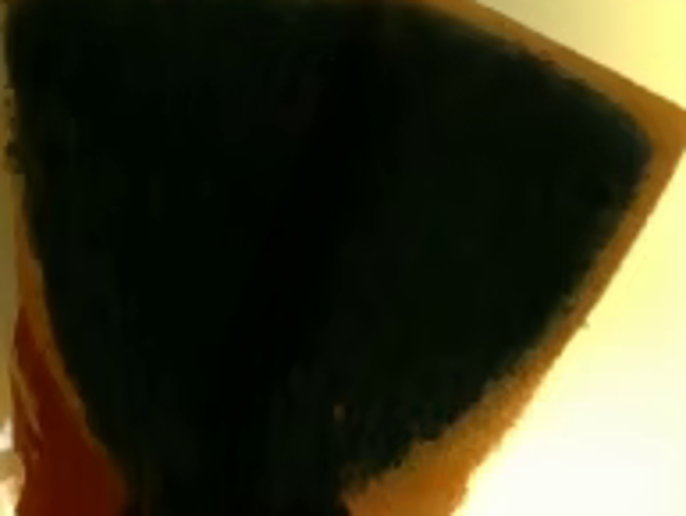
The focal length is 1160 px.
nearer item, the surface at x=638, y=425 vs the surface at x=200, y=37 - The surface at x=200, y=37
distance from camera to the surface at x=147, y=258 - 91 mm
the surface at x=446, y=286 distance from viewpoint - 96 mm
farther item, the surface at x=275, y=90 vs the surface at x=584, y=371 - The surface at x=584, y=371
the surface at x=353, y=375 depth (from camera) - 92 mm
the surface at x=275, y=90–the surface at x=638, y=425 distance - 94 mm
